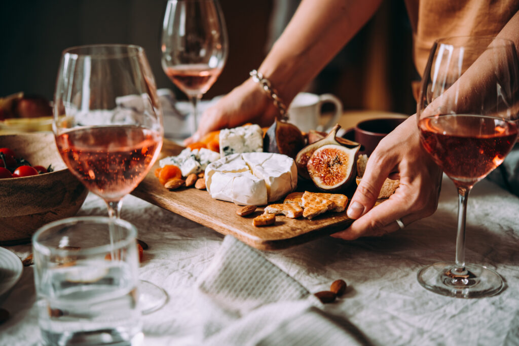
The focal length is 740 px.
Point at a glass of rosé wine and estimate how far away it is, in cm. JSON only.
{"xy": [108, 127], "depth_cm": 58.6}
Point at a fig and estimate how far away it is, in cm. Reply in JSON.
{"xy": [317, 146], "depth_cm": 76.3}
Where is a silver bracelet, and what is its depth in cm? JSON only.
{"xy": [270, 92], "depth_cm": 95.4}
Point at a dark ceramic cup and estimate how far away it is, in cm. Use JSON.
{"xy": [372, 132], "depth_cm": 80.0}
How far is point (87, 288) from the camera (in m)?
0.512
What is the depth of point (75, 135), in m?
0.579
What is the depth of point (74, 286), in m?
0.513
